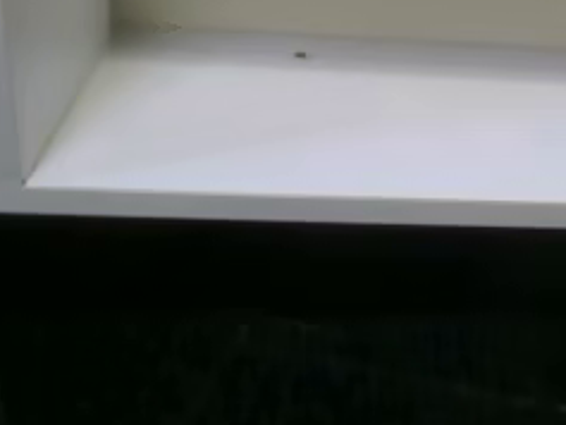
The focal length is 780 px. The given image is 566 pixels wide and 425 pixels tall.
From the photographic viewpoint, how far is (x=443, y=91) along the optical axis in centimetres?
41.7

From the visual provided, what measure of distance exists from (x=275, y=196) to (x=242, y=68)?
14.3 cm

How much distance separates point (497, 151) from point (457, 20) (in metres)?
0.157

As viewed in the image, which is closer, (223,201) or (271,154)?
(223,201)

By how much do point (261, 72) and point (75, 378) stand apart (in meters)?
0.181

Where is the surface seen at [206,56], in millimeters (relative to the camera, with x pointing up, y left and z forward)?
(89, 42, 447)

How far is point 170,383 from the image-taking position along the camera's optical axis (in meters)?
0.361

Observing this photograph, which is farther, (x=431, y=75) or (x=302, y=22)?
(x=302, y=22)

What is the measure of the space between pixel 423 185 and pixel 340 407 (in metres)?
0.104

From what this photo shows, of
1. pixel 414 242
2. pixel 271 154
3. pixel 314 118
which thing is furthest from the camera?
pixel 414 242

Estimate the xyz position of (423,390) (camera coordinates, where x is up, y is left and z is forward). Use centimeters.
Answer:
(-8.0, -6.4, 35.6)

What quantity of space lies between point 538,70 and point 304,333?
0.698 ft

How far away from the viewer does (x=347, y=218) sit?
0.319 metres

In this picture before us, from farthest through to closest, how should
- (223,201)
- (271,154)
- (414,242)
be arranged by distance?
1. (414,242)
2. (271,154)
3. (223,201)

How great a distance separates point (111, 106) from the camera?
0.382 metres

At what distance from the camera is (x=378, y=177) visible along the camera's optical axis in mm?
329

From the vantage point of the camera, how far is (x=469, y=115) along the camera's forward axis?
389mm

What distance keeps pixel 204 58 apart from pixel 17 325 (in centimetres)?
16.9

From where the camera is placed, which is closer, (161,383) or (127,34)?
(161,383)

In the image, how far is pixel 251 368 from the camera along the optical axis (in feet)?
1.208

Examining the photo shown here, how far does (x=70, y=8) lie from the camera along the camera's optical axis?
378 millimetres

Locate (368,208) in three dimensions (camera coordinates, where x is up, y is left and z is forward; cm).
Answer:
(0.2, -3.5, 31.7)

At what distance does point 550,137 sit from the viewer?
37.0 centimetres
